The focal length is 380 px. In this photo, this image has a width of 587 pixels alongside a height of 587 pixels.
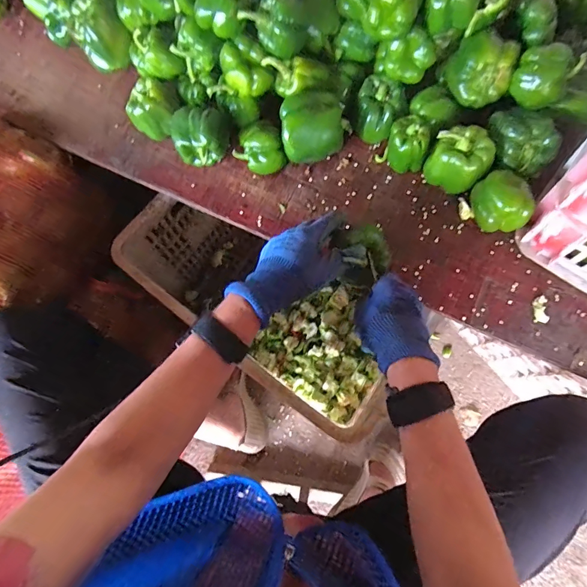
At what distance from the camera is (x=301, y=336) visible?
80.9 centimetres

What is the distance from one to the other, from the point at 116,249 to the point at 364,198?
418 millimetres

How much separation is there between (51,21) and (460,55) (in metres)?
0.694

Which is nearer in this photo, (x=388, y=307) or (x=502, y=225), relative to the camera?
(x=388, y=307)

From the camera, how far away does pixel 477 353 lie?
31.23 inches

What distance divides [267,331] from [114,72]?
0.553 metres

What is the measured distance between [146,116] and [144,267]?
0.279 meters

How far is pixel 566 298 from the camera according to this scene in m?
0.489

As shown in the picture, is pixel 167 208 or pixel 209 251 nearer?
pixel 167 208

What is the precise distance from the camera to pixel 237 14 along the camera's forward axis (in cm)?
50.3

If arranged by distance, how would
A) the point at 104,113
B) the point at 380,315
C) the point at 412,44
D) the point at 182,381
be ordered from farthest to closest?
the point at 104,113, the point at 412,44, the point at 380,315, the point at 182,381

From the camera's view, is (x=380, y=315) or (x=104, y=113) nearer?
(x=380, y=315)

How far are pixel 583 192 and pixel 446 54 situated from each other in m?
0.292

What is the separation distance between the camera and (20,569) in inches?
8.54

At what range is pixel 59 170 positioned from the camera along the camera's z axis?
2.183ft

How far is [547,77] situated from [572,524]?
51.6 centimetres

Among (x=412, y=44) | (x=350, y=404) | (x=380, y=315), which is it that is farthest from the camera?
(x=350, y=404)

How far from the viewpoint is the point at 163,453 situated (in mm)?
338

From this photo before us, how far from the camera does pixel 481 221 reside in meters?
0.509

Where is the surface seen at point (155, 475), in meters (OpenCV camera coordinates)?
(-0.121, 0.159, 0.338)

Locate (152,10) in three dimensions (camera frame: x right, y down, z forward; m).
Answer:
(-0.214, -0.428, 0.584)

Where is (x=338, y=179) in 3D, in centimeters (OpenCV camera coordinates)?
(6.8, -17.4, 58.0)

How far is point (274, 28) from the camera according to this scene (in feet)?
1.621
